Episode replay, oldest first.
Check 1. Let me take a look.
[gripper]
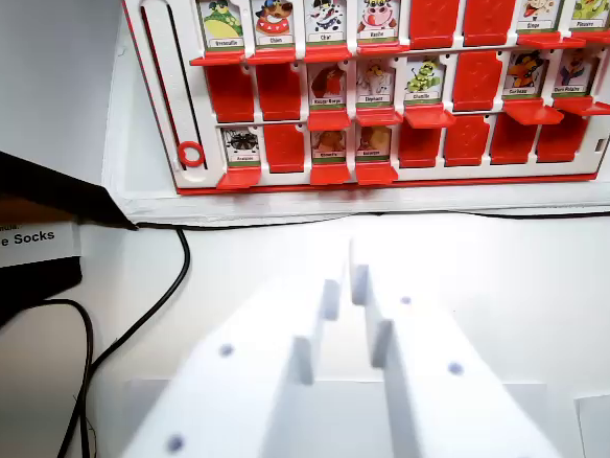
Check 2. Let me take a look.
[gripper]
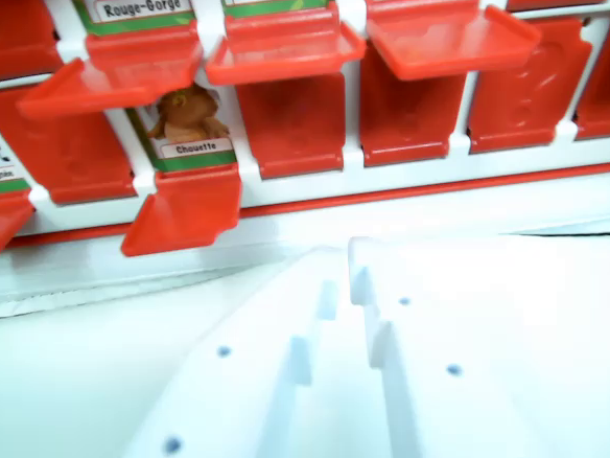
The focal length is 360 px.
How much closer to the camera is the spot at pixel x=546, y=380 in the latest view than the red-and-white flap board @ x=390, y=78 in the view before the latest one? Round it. 10 cm
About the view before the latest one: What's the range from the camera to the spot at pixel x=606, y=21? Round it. ~21 cm
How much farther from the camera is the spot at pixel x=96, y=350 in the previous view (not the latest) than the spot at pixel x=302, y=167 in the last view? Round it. 17 cm
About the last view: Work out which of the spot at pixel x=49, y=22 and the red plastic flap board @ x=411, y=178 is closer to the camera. the spot at pixel x=49, y=22
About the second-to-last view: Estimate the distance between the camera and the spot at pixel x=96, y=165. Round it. ~29 cm
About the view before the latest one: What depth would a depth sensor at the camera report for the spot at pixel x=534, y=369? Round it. ~26 cm
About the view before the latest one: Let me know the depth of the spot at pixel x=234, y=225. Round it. ~29 cm
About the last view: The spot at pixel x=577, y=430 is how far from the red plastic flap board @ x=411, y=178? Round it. ~12 cm
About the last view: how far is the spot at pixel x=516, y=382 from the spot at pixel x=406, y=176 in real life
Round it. ~9 cm
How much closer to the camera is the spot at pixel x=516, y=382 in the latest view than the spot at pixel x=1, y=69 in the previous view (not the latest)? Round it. 7 cm
